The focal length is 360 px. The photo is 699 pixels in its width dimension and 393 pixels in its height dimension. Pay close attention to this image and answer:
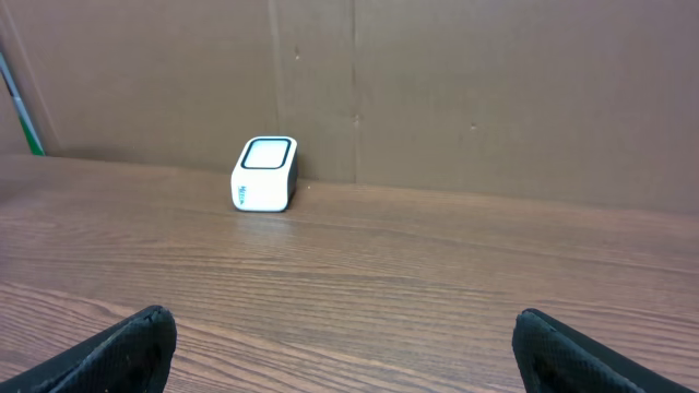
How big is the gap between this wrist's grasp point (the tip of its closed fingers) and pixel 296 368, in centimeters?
23.6

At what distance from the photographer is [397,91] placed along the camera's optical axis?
0.573 meters

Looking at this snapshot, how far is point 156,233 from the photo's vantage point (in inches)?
19.91

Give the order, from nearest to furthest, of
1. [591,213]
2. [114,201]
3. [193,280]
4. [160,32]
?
1. [193,280]
2. [591,213]
3. [114,201]
4. [160,32]

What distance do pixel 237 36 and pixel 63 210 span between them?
0.412 m

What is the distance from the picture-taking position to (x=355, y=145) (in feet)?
2.072

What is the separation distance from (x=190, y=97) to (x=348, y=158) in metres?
0.337

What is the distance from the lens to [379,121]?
602 mm

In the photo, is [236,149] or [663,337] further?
[236,149]

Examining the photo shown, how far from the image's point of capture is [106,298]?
381mm

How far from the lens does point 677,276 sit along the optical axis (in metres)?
0.396

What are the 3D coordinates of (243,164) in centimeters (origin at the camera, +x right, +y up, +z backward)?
(-16.5, 4.9, -56.5)

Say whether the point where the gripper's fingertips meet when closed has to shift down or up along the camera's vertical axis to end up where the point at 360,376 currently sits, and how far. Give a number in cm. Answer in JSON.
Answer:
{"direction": "down", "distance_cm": 11.4}

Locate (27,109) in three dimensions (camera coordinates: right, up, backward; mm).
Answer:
(-760, 204, -838)

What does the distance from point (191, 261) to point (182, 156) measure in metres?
0.389

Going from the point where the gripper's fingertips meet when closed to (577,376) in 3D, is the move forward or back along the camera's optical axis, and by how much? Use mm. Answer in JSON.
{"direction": "back", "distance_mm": 25}

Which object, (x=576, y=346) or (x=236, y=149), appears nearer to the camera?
(x=576, y=346)

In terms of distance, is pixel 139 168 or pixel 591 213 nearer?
pixel 591 213

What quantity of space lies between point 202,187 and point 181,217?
0.392 ft

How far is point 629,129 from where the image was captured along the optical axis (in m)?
0.504

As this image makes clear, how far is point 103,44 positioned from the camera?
0.703m

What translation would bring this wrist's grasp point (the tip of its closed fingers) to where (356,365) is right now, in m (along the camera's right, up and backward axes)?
(0.009, -0.110, -0.205)

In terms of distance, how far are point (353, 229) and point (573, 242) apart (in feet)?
0.956

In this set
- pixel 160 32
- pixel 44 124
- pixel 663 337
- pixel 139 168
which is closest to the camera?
pixel 663 337

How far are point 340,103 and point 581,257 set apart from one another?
41.9cm

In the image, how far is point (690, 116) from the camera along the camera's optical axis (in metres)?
0.478

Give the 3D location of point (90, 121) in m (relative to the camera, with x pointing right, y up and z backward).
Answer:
(-0.582, 0.167, -0.797)
